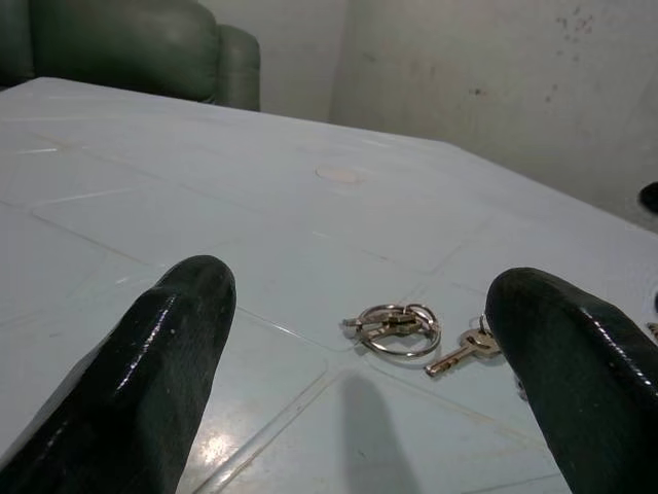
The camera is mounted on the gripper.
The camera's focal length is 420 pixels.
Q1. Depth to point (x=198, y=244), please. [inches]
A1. 10.1 inches.

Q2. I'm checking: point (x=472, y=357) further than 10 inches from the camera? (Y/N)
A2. N.

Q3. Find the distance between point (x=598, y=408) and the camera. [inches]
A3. 2.6 inches.

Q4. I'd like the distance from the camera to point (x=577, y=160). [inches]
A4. 32.5 inches.

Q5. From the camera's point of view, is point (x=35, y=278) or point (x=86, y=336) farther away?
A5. Point (x=35, y=278).

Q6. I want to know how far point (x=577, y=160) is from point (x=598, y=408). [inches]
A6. 35.2 inches.

